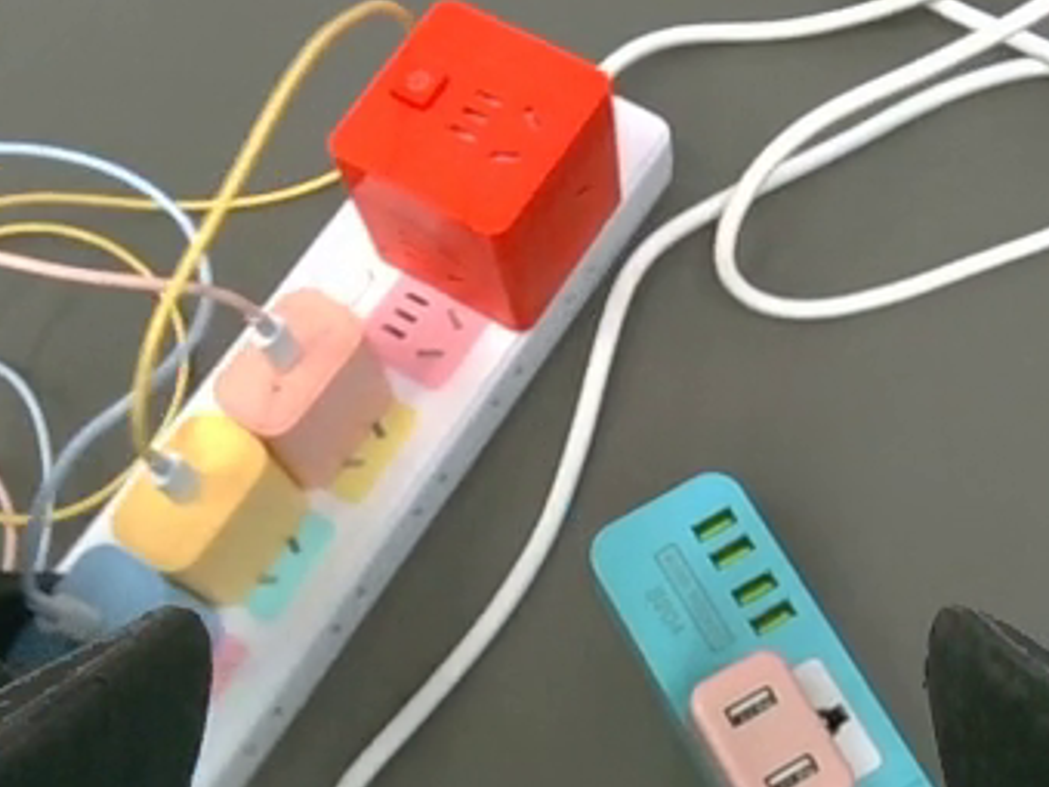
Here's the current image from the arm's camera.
Locate the white power strip first; is the red cube at pixel [476, 149] on its left or right side in the image? Answer: right
Is the red cube at pixel [476, 149] too wide for the robot's fingers, which open to 0.048 m? Answer: Yes.
Answer down or up: on screen, which way is the red cube at pixel [476, 149] from the white power strip? Answer: up
